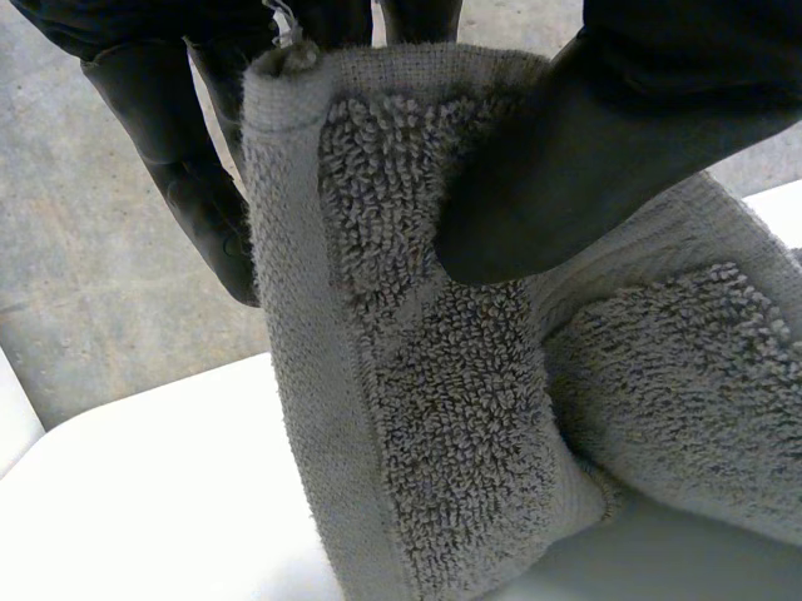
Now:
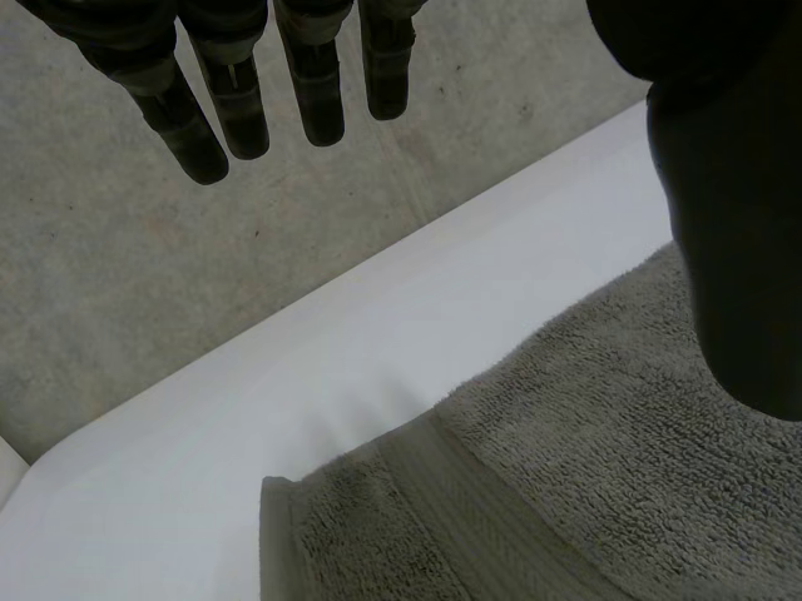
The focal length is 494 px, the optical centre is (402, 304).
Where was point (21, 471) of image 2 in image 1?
[38, 434]
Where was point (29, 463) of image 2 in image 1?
[46, 429]
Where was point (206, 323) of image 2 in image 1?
[247, 330]
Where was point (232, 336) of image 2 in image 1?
[269, 348]
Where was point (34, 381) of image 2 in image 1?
[71, 349]
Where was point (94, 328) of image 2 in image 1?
[140, 311]
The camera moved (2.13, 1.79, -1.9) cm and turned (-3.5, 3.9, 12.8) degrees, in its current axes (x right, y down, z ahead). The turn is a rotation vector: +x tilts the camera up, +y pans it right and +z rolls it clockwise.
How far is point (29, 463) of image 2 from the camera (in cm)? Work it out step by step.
Match in image 1: (46, 429)
Lens distortion: small
With the camera's turn undone = (46, 429) rotated by (3.5, -3.9, -12.8) degrees = (35, 485)
Disparity in y = 485 - 463 = 22 px
Pixels from centre = 485 - 304 = 181 px
Depth = (focal length · move down - pixels from centre · move ahead) / disparity = (494 · 1.79 - 181 · (-1.9)) / 22 = (884.26 - (-343.9)) / 22 = 1228.16 / 22 = 55.8 cm
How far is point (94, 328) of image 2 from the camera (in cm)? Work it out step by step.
Match in image 1: (140, 311)
Lens distortion: small
With the camera's turn undone = (140, 311) rotated by (3.5, -3.9, -12.8) degrees = (101, 345)
Disparity in y = 345 - 328 = 17 px
Pixels from centre = 345 - 304 = 41 px
Depth = (focal length · move down - pixels from centre · move ahead) / disparity = (494 · 1.79 - 41 · (-1.9)) / 17 = (884.26 - (-77.9)) / 17 = 962.16 / 17 = 56.6 cm
